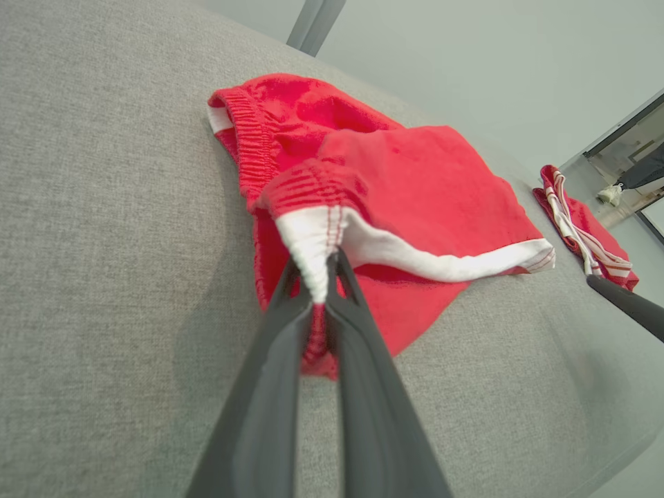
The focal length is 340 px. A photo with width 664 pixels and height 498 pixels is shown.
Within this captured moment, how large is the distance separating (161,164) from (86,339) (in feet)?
0.312

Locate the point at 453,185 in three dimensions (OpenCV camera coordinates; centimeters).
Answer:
(8.4, -4.5, 24.0)

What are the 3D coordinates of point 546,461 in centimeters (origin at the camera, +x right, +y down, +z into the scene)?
(14.8, 14.7, 24.2)

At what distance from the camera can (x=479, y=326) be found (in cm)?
25.4

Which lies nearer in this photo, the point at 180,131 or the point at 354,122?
the point at 180,131

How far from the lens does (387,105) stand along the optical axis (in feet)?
1.343

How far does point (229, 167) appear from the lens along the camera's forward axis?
0.641 feet

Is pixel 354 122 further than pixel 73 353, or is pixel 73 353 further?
pixel 354 122

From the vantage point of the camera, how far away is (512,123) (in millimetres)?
1002

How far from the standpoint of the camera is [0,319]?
103mm

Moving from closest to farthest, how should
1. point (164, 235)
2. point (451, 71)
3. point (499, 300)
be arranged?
point (164, 235), point (499, 300), point (451, 71)

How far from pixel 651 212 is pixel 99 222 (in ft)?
16.050

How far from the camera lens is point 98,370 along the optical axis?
0.115 m

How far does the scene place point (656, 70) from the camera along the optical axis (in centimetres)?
94.3

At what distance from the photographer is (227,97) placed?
193mm

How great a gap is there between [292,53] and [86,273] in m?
0.325

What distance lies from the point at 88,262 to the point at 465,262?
0.683 ft
